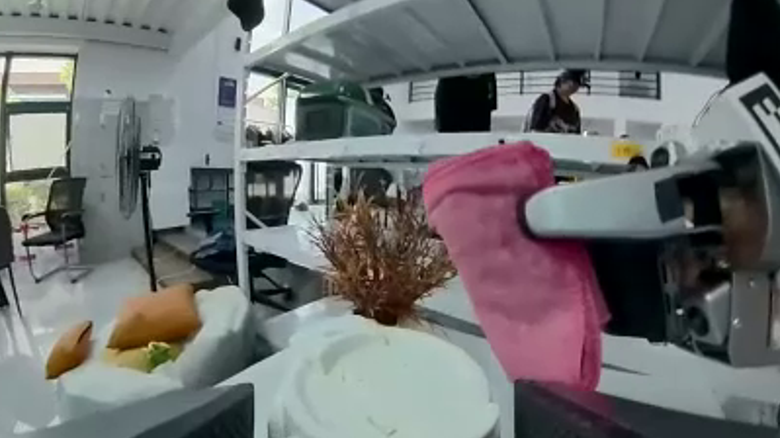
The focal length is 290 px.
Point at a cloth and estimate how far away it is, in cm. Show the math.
Position in the image: (534, 294)
Endpoints: (468, 293), (585, 248)
Apparent size = sqrt((585 - 468)^2 + (293 - 248)^2) = 125 px
True size ≈ 6.1 cm
Depth = focal length * true size / apparent size = 290 * 6.1 / 125 = 14.2 cm
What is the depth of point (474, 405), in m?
0.084
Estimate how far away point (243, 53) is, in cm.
108.9
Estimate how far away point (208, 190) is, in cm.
375.6
